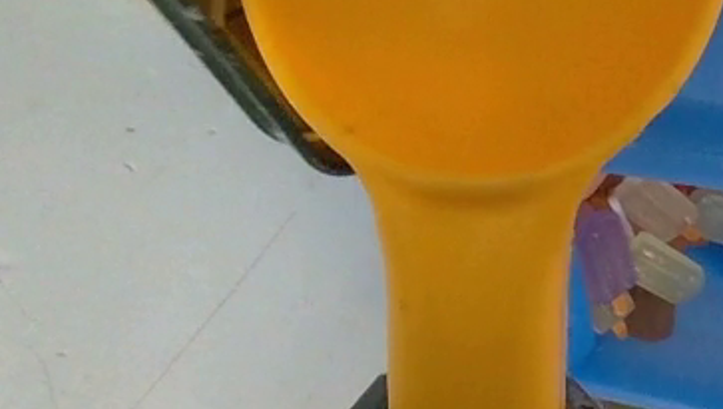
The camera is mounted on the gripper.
d_depth(the point at column 592, row 304, the point at column 255, row 162) (mm) ... 37
the point at column 158, row 302/the point at column 387, row 80 closer to camera ... point at column 387, row 80
straight-line distance the point at column 536, row 150 to the point at column 158, row 302 (mm) ... 144
the point at column 451, row 388 distance from lens (mm) ... 102
the point at column 536, row 150 depth estimate (mm) ... 95
d(the point at column 592, row 304, the point at column 405, row 236) (mm) ... 159
estimated 3D distance, the point at column 387, row 80 to the point at column 451, row 388 (mm) ... 37
